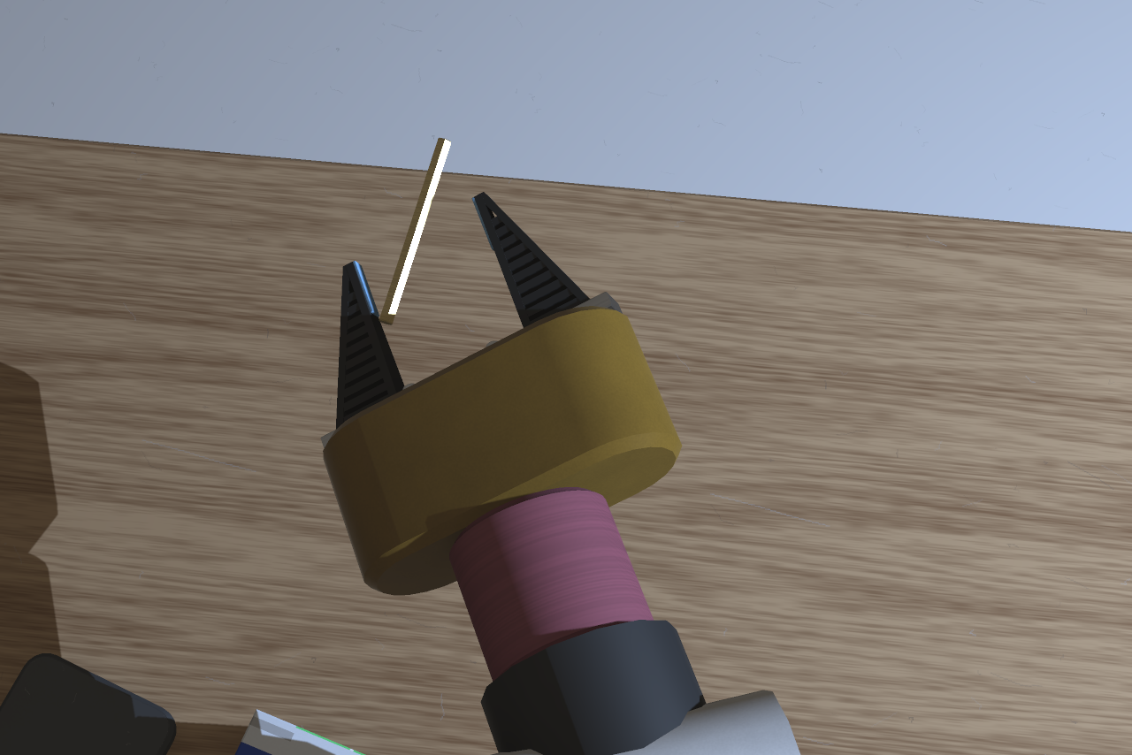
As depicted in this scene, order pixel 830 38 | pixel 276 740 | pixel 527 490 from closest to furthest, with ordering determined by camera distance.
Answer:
1. pixel 527 490
2. pixel 276 740
3. pixel 830 38

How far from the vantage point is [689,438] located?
2.711 ft

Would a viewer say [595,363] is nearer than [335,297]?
Yes

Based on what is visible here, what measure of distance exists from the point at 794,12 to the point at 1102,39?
10.97 inches

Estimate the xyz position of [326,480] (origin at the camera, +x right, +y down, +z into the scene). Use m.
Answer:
(-0.105, 0.045, 0.821)

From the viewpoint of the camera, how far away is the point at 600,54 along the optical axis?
169.5 centimetres

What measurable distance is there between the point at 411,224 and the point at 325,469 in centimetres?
15.9

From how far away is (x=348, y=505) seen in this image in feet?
2.173

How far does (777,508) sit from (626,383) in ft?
0.640

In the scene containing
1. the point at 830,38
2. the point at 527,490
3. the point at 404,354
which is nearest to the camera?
the point at 527,490

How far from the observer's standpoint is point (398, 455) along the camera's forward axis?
0.653m

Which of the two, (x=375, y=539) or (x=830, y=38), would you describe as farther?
(x=830, y=38)

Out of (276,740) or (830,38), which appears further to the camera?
(830,38)

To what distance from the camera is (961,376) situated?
0.836m

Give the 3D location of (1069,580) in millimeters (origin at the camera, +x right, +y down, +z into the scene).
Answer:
(215, 87, 801)

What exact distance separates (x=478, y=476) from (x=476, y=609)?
0.148ft

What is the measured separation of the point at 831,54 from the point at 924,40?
86 mm

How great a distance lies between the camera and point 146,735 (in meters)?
0.773

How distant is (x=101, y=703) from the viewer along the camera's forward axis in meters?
0.778

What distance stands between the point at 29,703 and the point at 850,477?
0.361m

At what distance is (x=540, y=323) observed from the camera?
2.134ft

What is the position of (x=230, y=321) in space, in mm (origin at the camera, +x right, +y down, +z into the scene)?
(-152, -25, 849)

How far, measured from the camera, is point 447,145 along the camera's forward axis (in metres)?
0.713
